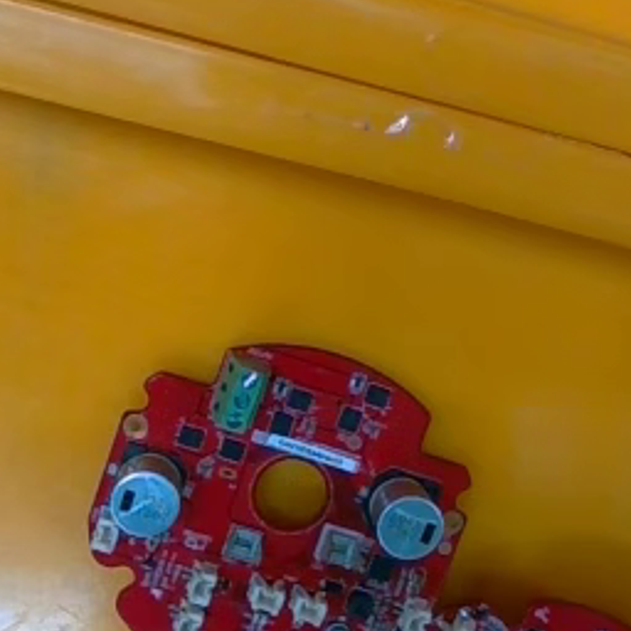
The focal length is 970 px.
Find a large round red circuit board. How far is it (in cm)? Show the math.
Pixel: (203, 565)
Edges: (106, 461), (445, 574)
Apparent size = √((445 - 106)² + (574 - 461)²) = 357 px
Actual size ≈ 9.2 cm
Distance from the camera = focal length × actual size / apparent size = 970 × 9.2 / 357 = 25.0 cm
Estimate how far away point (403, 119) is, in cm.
16.0
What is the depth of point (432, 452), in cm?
25.0
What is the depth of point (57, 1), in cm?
15.5
